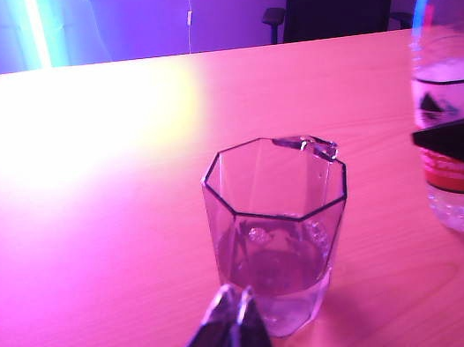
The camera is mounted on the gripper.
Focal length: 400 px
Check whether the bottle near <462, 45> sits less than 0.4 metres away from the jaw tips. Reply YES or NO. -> YES
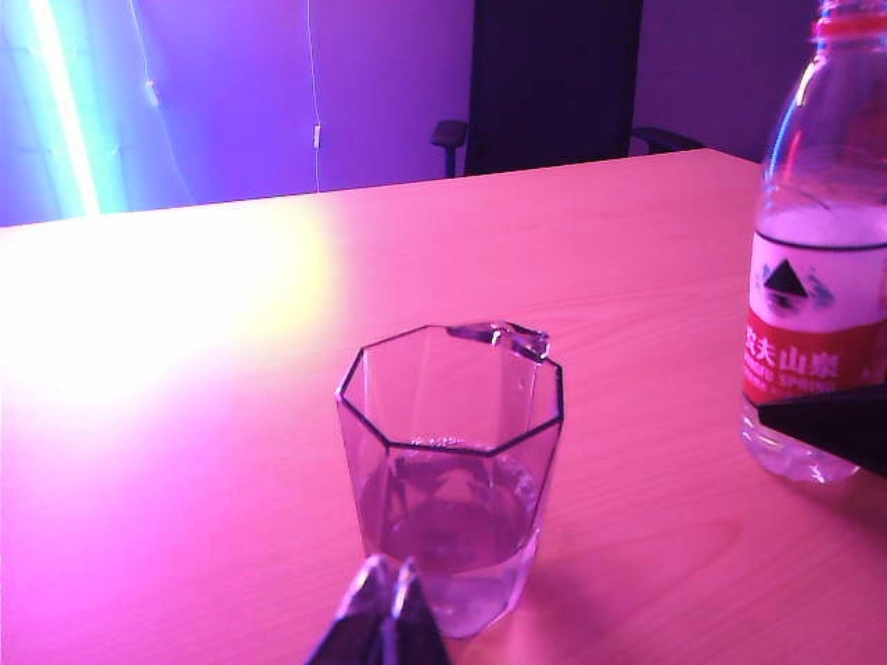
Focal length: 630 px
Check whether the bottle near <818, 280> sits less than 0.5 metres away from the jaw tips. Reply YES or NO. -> YES
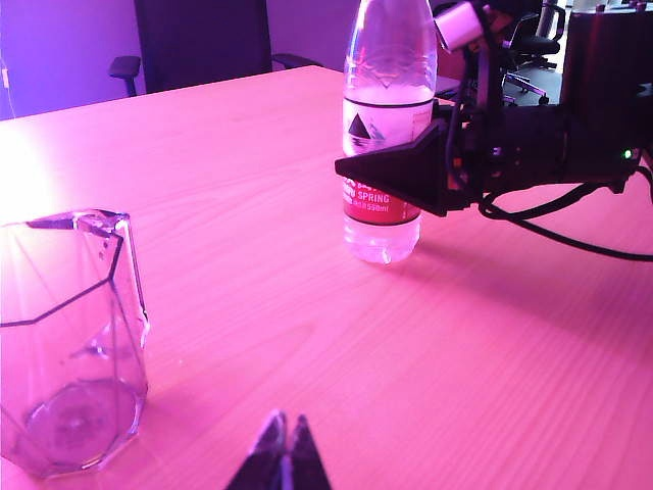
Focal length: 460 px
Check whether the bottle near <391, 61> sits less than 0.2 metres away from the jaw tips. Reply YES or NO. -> NO
